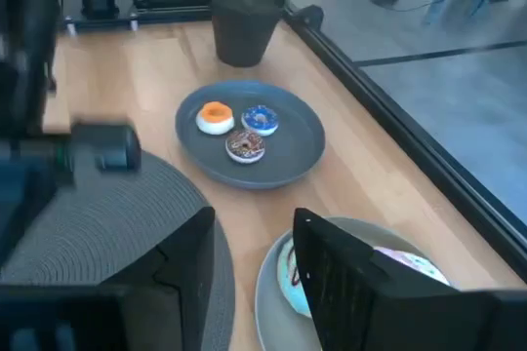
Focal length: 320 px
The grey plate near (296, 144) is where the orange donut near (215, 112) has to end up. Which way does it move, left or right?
right
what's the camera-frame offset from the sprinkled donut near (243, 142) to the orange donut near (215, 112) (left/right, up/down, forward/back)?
1.4 inches to the left / 1.7 inches up / 0.9 inches forward
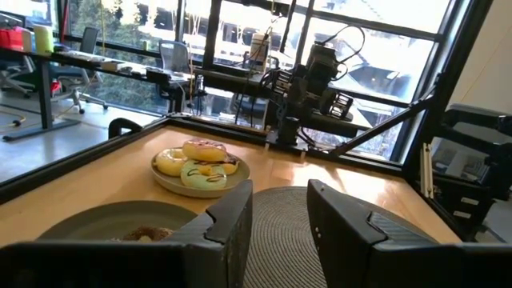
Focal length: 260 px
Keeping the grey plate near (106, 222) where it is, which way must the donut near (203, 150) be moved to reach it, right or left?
left
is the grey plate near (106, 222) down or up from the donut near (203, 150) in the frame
down
